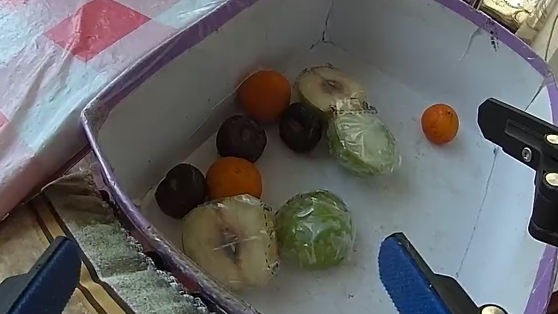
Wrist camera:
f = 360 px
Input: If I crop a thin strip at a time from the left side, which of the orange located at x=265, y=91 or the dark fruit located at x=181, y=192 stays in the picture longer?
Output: the orange
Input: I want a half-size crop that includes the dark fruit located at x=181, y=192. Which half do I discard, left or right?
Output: right
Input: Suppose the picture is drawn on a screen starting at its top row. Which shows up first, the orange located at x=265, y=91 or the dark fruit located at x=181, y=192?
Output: the orange
